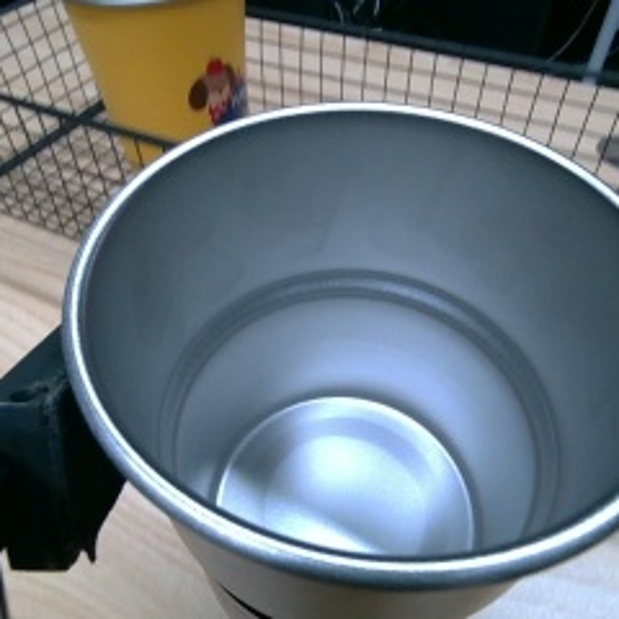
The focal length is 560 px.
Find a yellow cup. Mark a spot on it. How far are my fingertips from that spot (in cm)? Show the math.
Where the fingertips would meet: pixel (352, 341), depth ~ 11.2 cm
Yellow cup: pixel (163, 45), depth ~ 22.6 cm
Forward = object depth - fingertip depth = 22.6 - 11.2 = 11.4 cm
Right of the fingertips ~ -6.7 cm
Down from the fingertips ~ -11.3 cm
Distance = sqrt(forward**2 + right**2 + down**2) = sqrt(11.4**2 + (-6.7)**2 + (-11.3)**2) = 17.4 cm
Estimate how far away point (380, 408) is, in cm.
12.1
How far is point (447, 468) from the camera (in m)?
0.112
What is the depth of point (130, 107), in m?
0.249
